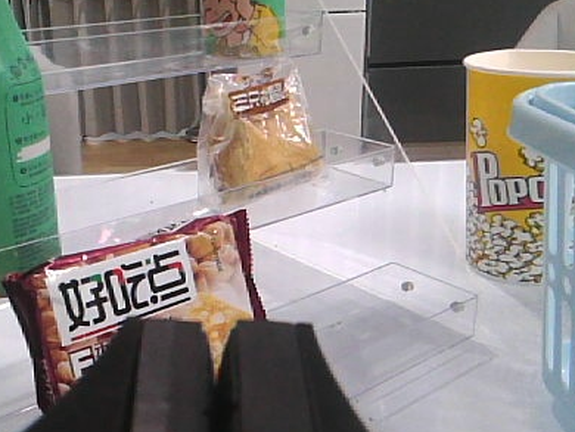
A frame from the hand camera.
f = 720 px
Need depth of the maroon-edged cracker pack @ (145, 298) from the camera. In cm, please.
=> Somewhere near 36.8 cm.
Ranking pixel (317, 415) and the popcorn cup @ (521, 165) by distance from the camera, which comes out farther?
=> the popcorn cup @ (521, 165)
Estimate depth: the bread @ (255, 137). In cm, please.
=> That's 48.3 cm.
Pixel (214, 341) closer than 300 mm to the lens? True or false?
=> False
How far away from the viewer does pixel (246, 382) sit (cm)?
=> 9.5 cm from the camera.
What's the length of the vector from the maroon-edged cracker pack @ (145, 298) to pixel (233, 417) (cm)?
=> approx 28.8 cm
